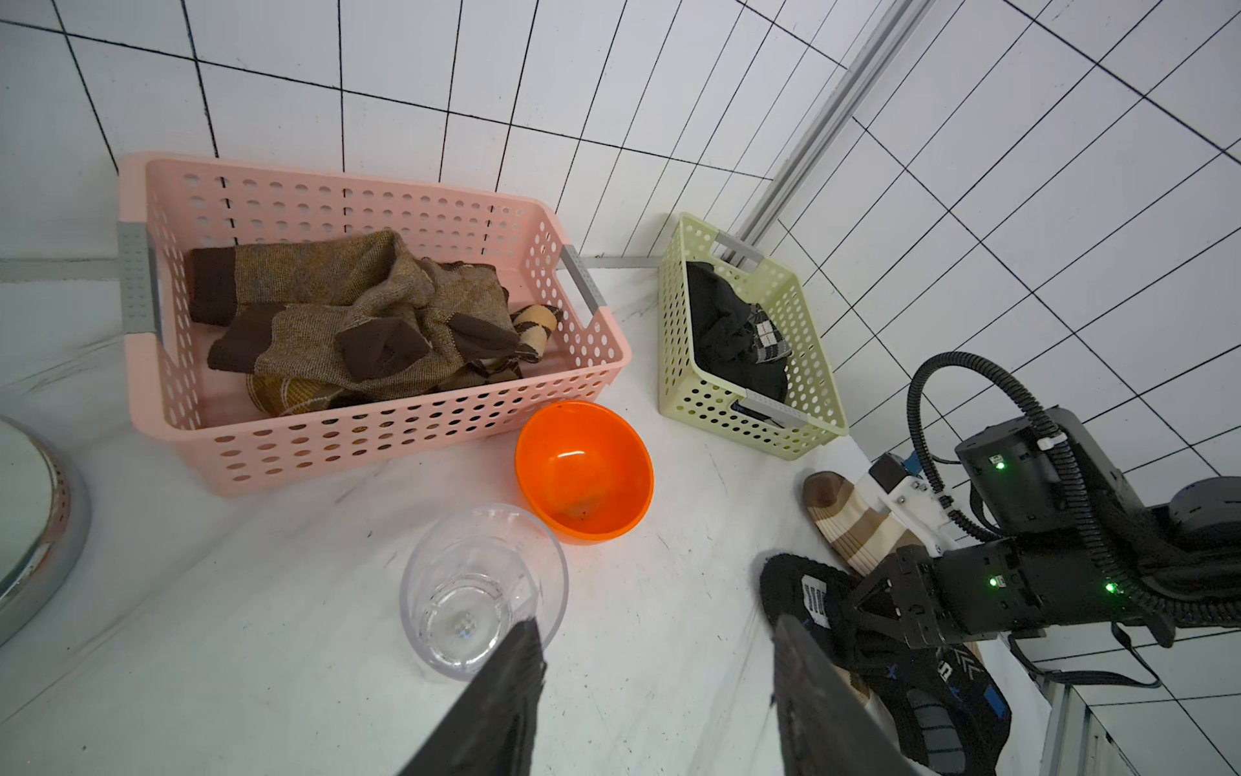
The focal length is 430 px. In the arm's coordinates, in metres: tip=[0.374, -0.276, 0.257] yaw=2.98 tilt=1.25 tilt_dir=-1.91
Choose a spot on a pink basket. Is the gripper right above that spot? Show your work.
Pink basket: at (191, 203)
Spot straight below the gripper: (453, 746)
Offset right in the image ≈ -0.263 m
Offset up in the image ≈ 0.272 m
Image right, in the arm's axes = (cos(yaw), sin(yaw)) = (cos(2.98), sin(2.98)) = (-0.987, 0.161)
Image up, in the arm's axes = (-sin(yaw), cos(yaw)) = (-0.161, -0.987)
Move = offset right * image right + offset up * image up = -0.263 * (-0.987, 0.161) + 0.272 * (-0.161, -0.987) = (0.216, -0.311) m
Goal = tip + move = (0.374, -0.276) + (0.216, -0.311) = (0.590, -0.587) m
Length of the move = sqrt(0.216^2 + (-0.311)^2) = 0.379 m
Lined up (within 0.02 m)? 0.379 >= 0.02, so no
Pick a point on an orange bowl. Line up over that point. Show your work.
Orange bowl: at (583, 459)
Spot straight below the gripper: (453, 746)
Offset right in the image ≈ 0.054 m
Offset up in the image ≈ 0.184 m
Image right, in the arm's axes = (cos(yaw), sin(yaw)) = (cos(2.98), sin(2.98)) = (-0.987, 0.161)
Image up, in the arm's axes = (-sin(yaw), cos(yaw)) = (-0.161, -0.987)
Move = offset right * image right + offset up * image up = 0.054 * (-0.987, 0.161) + 0.184 * (-0.161, -0.987) = (-0.083, -0.173) m
Goal = tip + move = (0.374, -0.276) + (-0.083, -0.173) = (0.291, -0.449) m
Length of the move = sqrt((-0.083)^2 + (-0.173)^2) = 0.192 m
Lined up to begin with (within 0.02 m)? 0.192 >= 0.02, so no
